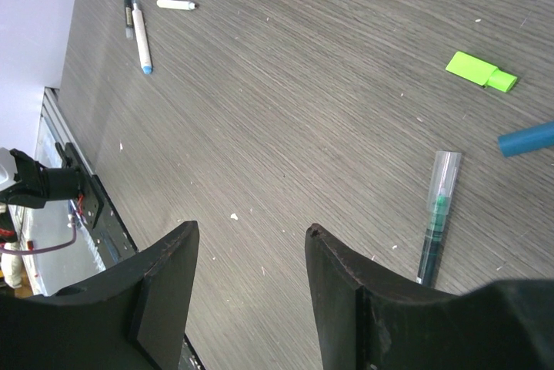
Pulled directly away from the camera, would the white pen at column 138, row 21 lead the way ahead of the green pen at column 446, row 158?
yes
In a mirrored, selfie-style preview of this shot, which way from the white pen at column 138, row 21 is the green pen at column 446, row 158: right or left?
left
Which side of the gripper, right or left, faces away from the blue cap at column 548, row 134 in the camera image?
left
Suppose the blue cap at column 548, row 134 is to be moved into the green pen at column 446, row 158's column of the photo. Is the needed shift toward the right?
no
